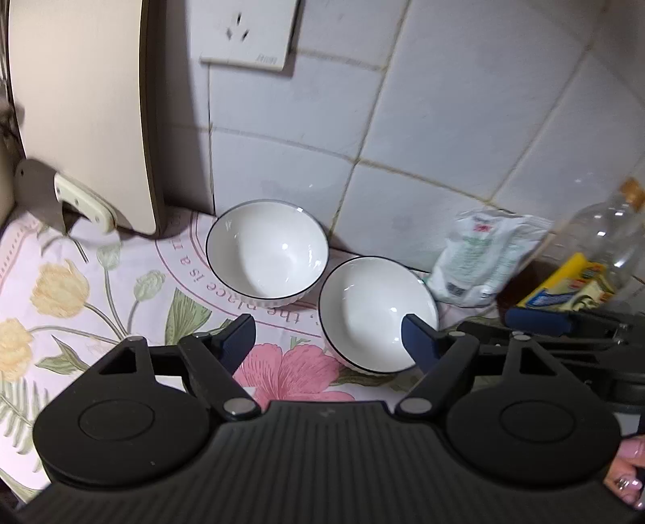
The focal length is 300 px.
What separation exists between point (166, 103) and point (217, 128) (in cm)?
6.3

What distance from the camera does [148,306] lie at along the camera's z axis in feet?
0.899

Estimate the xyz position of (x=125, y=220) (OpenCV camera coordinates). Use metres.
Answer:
(-0.239, -0.034, 0.301)

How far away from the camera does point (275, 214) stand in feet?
1.039

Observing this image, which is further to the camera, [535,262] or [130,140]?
[535,262]

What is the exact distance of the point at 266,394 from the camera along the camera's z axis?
252 mm

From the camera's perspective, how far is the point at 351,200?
0.317 meters

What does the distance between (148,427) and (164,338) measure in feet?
0.823

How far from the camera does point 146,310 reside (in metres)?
0.270

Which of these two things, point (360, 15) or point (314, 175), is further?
point (314, 175)

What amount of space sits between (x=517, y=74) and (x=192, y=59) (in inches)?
10.78

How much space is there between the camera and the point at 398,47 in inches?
7.25

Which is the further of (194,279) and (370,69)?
(194,279)

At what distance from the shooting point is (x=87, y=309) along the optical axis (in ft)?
0.819

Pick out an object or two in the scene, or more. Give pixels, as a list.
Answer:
- cloth (60,306)

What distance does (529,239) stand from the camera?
0.278 meters

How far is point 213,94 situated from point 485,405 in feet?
0.952

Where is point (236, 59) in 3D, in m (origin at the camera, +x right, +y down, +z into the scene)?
(-0.073, -0.155, 0.203)
